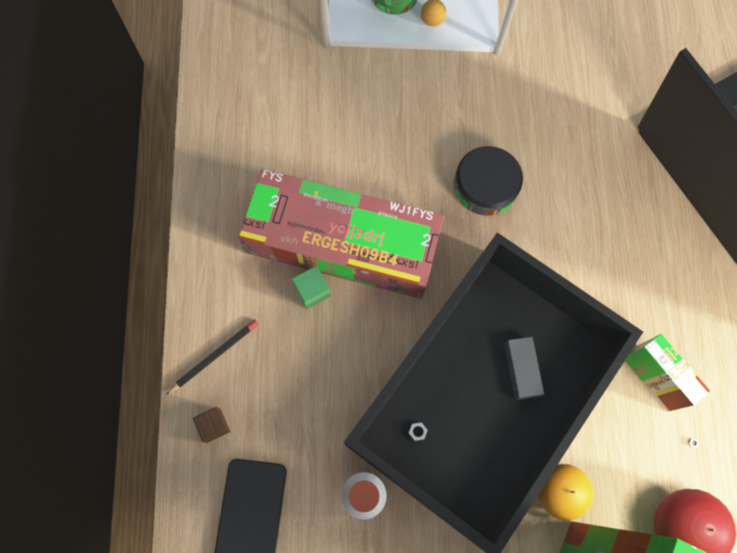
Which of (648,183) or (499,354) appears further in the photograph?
(648,183)

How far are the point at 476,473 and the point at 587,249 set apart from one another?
1.039 ft

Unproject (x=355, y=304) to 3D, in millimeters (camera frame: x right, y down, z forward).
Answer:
(-17, 35, 918)

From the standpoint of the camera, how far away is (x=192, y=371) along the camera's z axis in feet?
2.90

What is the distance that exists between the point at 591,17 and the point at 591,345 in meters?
0.47

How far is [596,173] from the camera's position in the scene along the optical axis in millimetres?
970

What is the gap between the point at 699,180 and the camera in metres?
0.90

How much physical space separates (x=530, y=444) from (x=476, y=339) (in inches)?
5.47

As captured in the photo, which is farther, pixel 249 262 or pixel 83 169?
pixel 83 169

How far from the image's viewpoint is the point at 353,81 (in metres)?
1.00

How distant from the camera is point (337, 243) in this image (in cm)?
87.6

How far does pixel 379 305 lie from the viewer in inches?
36.15

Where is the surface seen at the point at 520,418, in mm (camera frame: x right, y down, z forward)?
(181, 170, 879)

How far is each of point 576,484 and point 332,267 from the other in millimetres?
371

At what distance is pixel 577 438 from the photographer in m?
0.88

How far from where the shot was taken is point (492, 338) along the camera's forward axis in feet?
2.97

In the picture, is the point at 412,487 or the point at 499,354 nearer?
the point at 412,487
